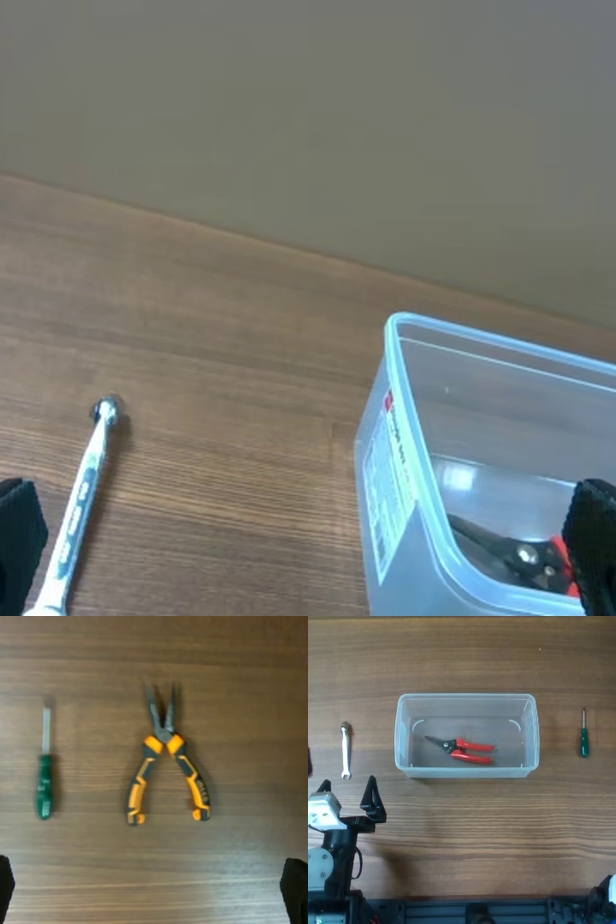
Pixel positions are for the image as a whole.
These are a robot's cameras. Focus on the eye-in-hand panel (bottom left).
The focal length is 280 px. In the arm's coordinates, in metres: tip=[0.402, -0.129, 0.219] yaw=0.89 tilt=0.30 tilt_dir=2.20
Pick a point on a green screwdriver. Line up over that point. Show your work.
Green screwdriver: pixel (44, 783)
Spot straight below the gripper: (133, 773)
Gap right in the picture ≈ -0.096 m
Gap up in the picture ≈ -0.011 m
Picture right, in the arm's axes = (cos(yaw), sin(yaw)) = (cos(0.89), sin(0.89)) = (0.629, 0.777)
Picture up, in the arm's axes = (-sin(yaw), cos(yaw)) = (-0.777, 0.629)
Move = gap right × picture right + gap up × picture up = -0.096 × (0.629, 0.777) + (-0.011) × (-0.777, 0.629) = (-0.052, -0.082) m
Goal = tip + move = (0.402, -0.129) + (-0.052, -0.082) = (0.350, -0.211) m
Distance to move = √((-0.052)² + (-0.082)²) = 0.097 m
Lined up before the move (within 0.02 m)? 0.097 ≥ 0.02, so no
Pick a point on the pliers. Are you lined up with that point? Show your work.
Pliers: pixel (175, 746)
Spot straight below the gripper: (133, 773)
Gap right in the picture ≈ 0.045 m
Gap up in the picture ≈ 0.030 m
Picture right, in the arm's axes = (cos(yaw), sin(yaw)) = (cos(0.89), sin(0.89)) = (0.629, 0.777)
Picture up, in the arm's axes = (-sin(yaw), cos(yaw)) = (-0.777, 0.629)
Move = gap right × picture right + gap up × picture up = 0.045 × (0.629, 0.777) + 0.030 × (-0.777, 0.629) = (0.005, 0.054) m
Goal = tip + move = (0.402, -0.129) + (0.005, 0.054) = (0.407, -0.075) m
Distance to move = √(0.005² + 0.054²) = 0.054 m
Lined up (within 0.02 m)? 0.054 ≥ 0.02, so no
